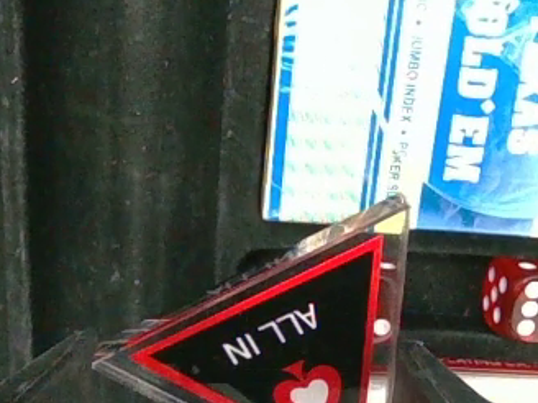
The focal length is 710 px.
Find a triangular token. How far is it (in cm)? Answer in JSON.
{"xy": [261, 359], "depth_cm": 14.3}
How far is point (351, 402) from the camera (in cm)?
14.7
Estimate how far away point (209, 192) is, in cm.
15.3
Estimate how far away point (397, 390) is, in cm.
13.6
